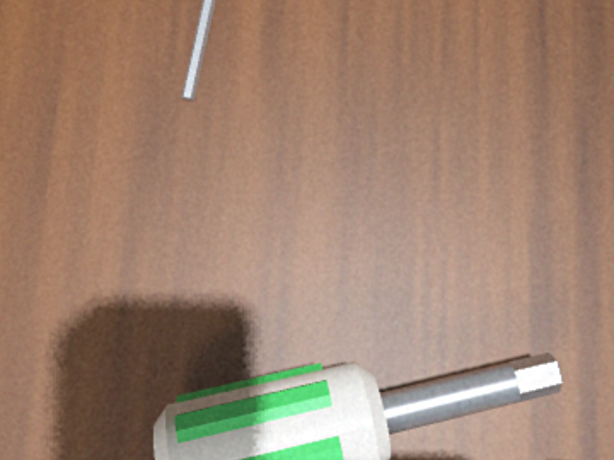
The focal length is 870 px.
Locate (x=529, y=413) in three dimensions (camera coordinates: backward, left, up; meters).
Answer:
(-0.200, -0.051, -0.042)

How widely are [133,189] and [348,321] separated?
5.8 cm

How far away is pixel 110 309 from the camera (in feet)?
0.661

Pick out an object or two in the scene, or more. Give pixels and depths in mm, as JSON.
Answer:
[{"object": "screwdriver", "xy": [319, 426], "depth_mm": 174}]

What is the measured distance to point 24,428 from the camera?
197 mm

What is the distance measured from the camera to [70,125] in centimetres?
20.9

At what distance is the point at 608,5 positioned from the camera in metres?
0.219

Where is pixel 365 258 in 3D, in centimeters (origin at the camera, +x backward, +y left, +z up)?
(-20.5, -1.4, -0.7)

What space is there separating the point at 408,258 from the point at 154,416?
0.219 feet

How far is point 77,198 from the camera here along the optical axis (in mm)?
206

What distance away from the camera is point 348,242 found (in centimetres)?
20.6

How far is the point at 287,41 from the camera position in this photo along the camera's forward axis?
8.43 inches

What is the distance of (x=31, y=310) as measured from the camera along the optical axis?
0.201 meters
